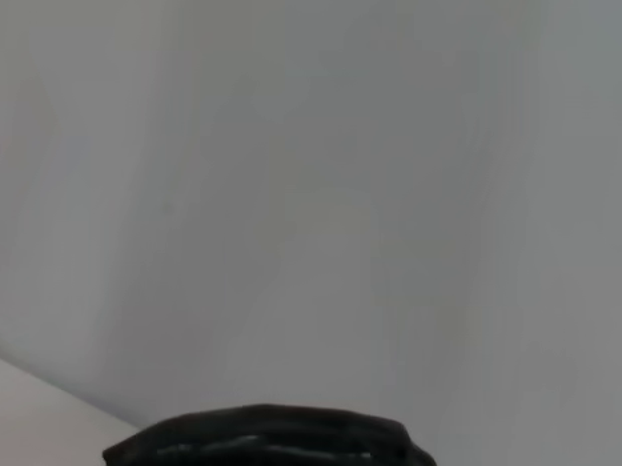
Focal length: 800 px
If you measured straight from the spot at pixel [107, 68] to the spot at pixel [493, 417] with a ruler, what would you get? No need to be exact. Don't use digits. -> Fourteen inches.
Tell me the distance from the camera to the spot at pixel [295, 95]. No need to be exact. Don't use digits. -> Twenty inches.
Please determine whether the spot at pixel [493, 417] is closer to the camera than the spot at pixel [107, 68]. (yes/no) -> Yes.
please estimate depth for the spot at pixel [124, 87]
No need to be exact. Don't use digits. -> Twenty-three inches.
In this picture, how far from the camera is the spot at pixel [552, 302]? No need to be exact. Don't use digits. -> Seventeen inches.
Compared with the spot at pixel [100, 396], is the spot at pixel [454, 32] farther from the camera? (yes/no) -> No.
